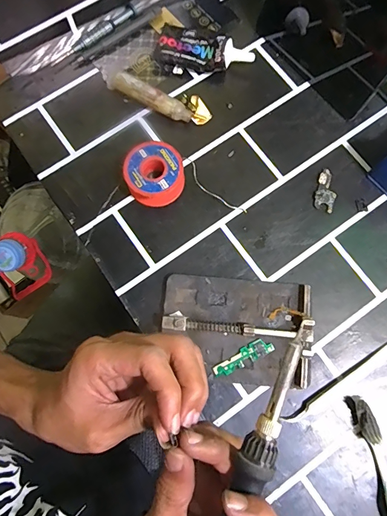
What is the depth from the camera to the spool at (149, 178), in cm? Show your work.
Opposite edges: (153, 141), (153, 207)
Real size across the view ≈ 6.3 cm
Size in the image = 207 - 141 = 66 px
Focal length ≈ 380 px
Distance = focal length * real size / size in the image = 380 * 6.3 / 66 = 36.3 cm
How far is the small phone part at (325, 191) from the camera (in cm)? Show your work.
Opposite edges: (327, 168), (317, 209)
Real size across the view ≈ 4.1 cm
Size in the image = sqrt((327 - 317)^2 + (209 - 168)^2) = 42 px
Distance = focal length * real size / size in the image = 380 * 4.1 / 42 = 37.1 cm
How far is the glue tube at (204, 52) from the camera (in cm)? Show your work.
Opposite edges: (156, 42), (255, 60)
Real size across the view ≈ 10.4 cm
Size in the image = sqrt((255 - 156)^2 + (60 - 42)^2) = 101 px
Distance = focal length * real size / size in the image = 380 * 10.4 / 101 = 39.1 cm
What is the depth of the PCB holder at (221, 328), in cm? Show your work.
Opposite edges: (161, 329), (314, 329)
Real size across the view ≈ 13.1 cm
Size in the image = 314 - 161 = 153 px
Distance = focal length * real size / size in the image = 380 * 13.1 / 153 = 32.5 cm
